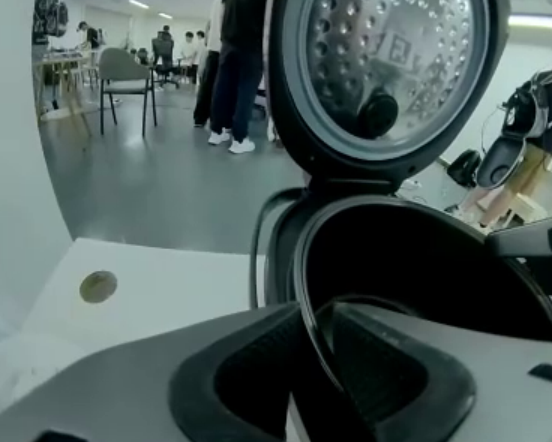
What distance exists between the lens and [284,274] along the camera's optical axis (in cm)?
15.2

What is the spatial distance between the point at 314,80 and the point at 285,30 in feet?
0.15

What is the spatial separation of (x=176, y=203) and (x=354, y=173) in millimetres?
1378

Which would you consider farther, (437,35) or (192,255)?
(192,255)

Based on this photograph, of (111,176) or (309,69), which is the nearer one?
(309,69)

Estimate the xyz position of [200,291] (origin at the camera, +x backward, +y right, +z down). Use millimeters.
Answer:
(-331, -113, 105)

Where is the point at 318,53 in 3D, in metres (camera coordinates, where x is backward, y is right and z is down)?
(-0.142, 0.029, -0.128)

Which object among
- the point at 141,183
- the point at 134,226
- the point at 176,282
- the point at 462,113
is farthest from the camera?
the point at 141,183

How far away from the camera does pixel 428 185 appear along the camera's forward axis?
2.15 m

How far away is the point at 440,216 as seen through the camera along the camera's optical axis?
0.600ft

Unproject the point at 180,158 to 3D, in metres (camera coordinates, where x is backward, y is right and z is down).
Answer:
(-1.826, -0.815, -0.515)

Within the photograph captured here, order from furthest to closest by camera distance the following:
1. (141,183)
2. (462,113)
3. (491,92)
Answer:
(491,92), (141,183), (462,113)

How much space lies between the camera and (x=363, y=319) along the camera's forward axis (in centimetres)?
8.9

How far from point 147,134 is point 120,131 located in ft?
1.04

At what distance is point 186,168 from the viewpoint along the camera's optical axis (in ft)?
5.66

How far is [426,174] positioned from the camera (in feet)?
7.91

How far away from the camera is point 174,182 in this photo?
1559 millimetres

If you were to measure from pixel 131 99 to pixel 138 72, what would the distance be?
1.65 m

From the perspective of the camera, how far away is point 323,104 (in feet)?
0.57

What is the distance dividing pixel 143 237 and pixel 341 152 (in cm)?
123.4

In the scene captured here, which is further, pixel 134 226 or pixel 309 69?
pixel 134 226

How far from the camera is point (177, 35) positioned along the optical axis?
12.295ft

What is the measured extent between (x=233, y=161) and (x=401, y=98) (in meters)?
1.85
